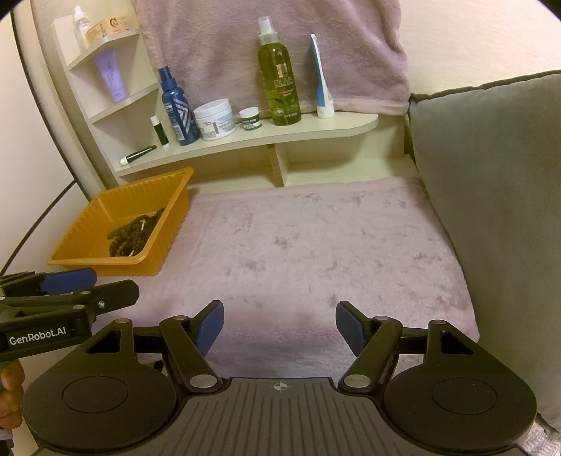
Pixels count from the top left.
The point at column 419, row 186 and the grey cushion at column 491, row 210 differ in depth, and the closer of them is the grey cushion at column 491, row 210.
Between the point at column 112, row 104 and the point at column 330, row 311, the one closer to the camera is the point at column 330, row 311.
The nearer to the camera, of the point at column 278, row 43 and the point at column 164, row 117, is the point at column 278, row 43.
When the point at column 262, row 384 and the point at column 232, row 170 are compared by camera distance, the farther is the point at column 232, row 170.
Straight-line distance, the point at column 262, row 384 to the grey cushion at column 491, row 210: twenty-six centimetres.
The point at column 232, row 170 and the point at column 419, row 186 sit about thirty-six centimetres from each other.
Between the point at column 112, row 104 and the point at column 330, row 311, the distance is fifty-six centimetres.
